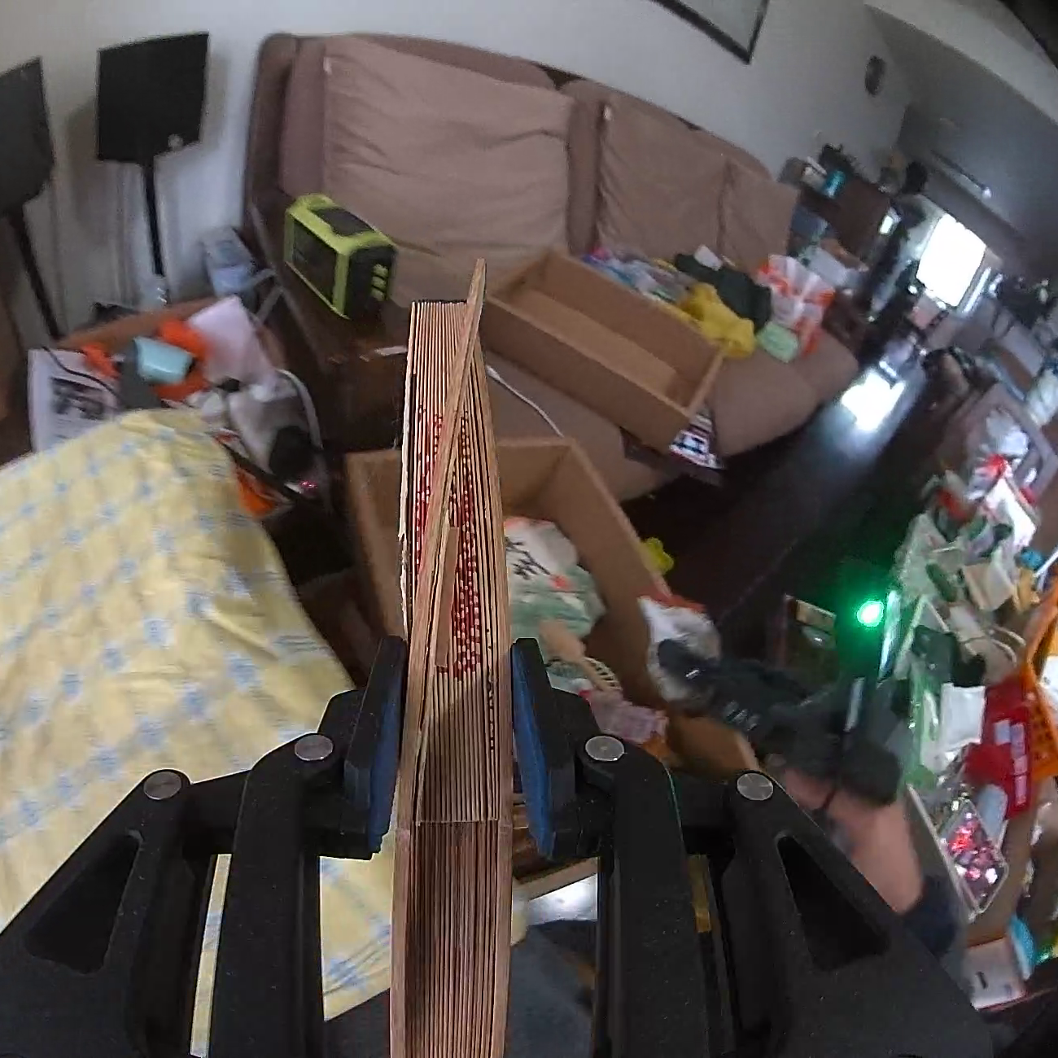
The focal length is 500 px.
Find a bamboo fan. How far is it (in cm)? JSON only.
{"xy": [453, 784], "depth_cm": 10.6}
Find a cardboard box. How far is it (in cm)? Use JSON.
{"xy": [653, 369], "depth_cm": 80.5}
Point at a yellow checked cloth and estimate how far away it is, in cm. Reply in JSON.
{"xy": [87, 622], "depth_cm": 22.0}
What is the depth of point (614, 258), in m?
0.881
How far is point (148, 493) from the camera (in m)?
0.277
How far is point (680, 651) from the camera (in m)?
0.285
